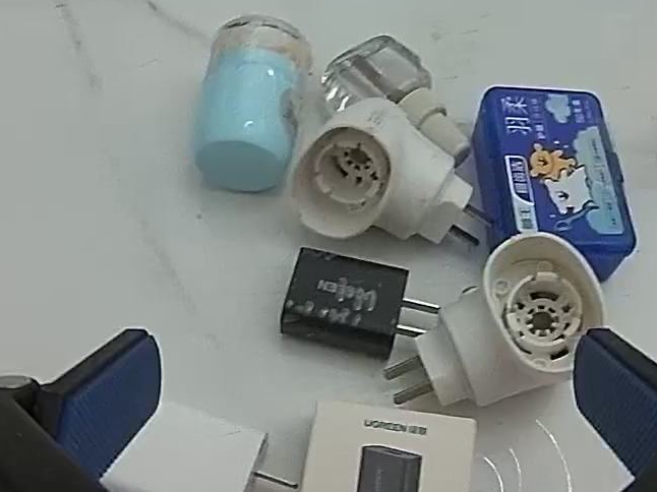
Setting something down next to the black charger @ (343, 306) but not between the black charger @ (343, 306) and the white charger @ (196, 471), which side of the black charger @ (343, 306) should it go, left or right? right
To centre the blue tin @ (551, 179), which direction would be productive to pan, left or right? right
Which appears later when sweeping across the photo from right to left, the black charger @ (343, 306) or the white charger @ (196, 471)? the white charger
